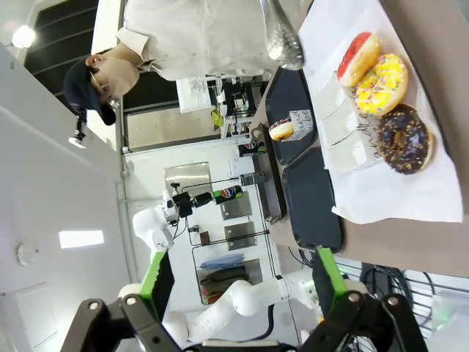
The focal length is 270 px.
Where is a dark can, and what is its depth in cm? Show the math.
Position in the image: (250, 149)
Opposite edges: (238, 151), (264, 147)
Span in the image = sqrt((264 - 238)**2 + (151 - 147)**2) = 26 px
Actual span ~ 11.0 cm
Distance from the camera = focal length * actual span / span in the image = 270 * 11.0 / 26 = 114.2 cm
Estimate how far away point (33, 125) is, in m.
1.645
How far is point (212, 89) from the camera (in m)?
3.156
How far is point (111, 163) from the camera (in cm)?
316.6
